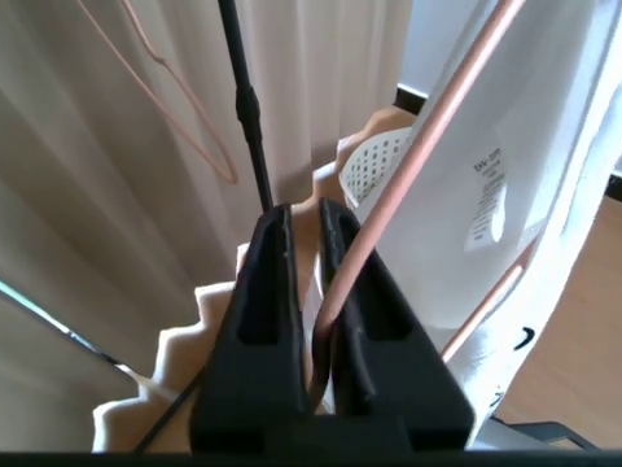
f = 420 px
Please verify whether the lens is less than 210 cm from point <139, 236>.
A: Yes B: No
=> A
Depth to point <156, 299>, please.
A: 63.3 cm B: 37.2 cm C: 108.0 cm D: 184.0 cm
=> C
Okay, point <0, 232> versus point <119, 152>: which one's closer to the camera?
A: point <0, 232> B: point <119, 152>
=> A
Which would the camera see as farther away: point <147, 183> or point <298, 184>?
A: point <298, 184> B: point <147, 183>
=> A
